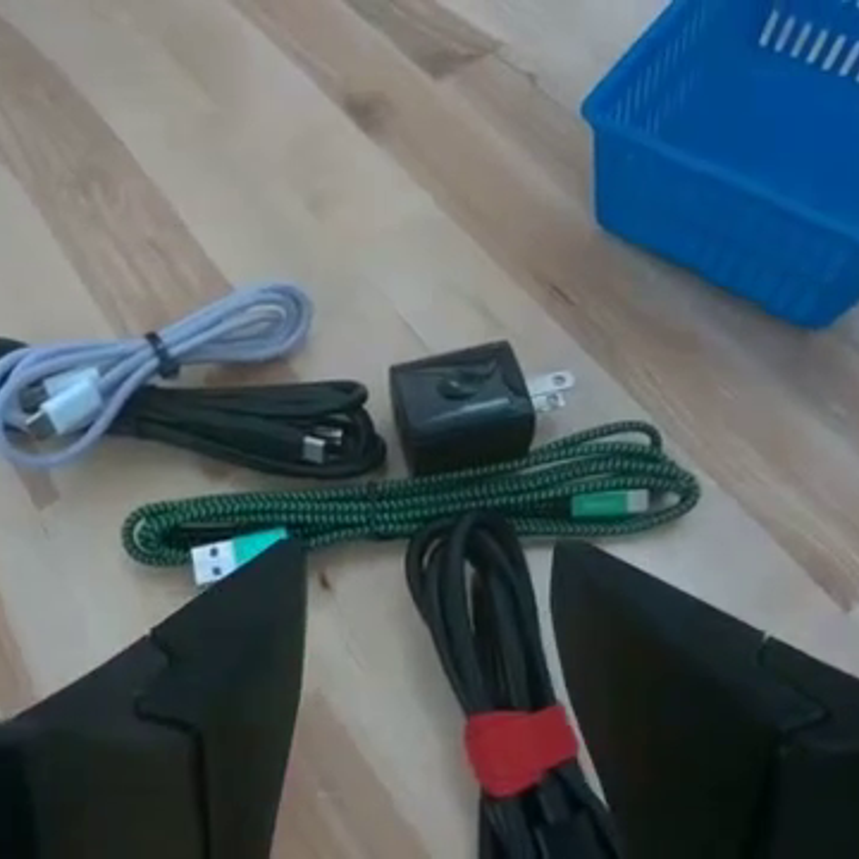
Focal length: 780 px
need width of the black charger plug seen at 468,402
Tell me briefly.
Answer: Around 36 mm across.
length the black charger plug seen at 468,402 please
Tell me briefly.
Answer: 56 mm end to end.
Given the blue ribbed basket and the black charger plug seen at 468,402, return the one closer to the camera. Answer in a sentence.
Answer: It's the black charger plug.
